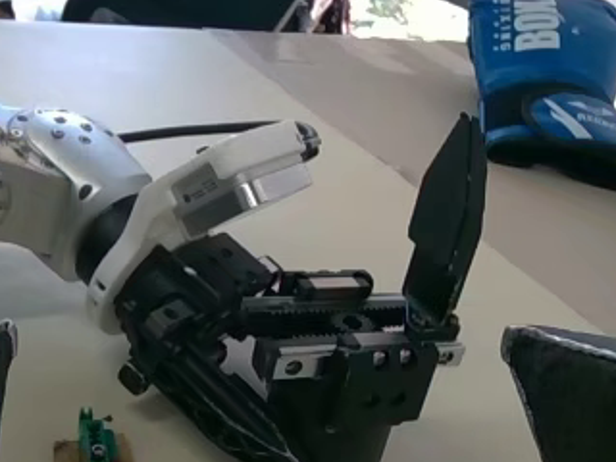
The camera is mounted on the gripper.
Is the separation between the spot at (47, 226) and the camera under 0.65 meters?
yes
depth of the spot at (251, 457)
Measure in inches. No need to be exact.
11 inches
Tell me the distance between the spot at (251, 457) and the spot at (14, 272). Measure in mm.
156 millimeters
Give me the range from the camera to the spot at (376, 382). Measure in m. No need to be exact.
0.25 meters
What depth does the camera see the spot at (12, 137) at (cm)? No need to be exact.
30 centimeters
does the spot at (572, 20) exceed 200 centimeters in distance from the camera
no
